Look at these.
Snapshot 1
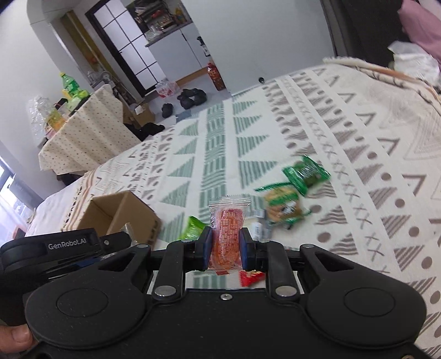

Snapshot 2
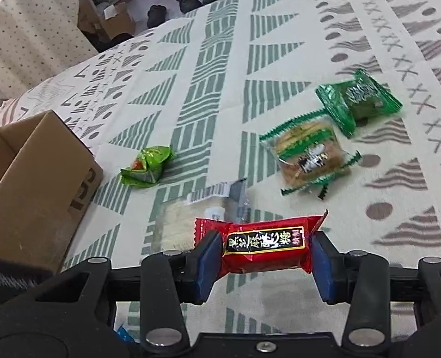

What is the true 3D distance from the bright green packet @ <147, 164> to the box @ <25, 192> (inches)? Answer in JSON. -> {"value_in": 4.7}
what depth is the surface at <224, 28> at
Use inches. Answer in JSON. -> {"value_in": 19.2}
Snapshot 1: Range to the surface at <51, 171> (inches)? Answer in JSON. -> {"value_in": 51.7}
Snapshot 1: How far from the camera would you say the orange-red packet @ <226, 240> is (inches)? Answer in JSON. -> {"value_in": 4.9}
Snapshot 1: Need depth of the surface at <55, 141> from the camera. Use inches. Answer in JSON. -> {"value_in": 27.7}
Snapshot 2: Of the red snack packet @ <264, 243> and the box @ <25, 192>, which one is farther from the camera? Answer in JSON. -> {"value": "box"}
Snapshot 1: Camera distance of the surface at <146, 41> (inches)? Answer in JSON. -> {"value_in": 94.3}
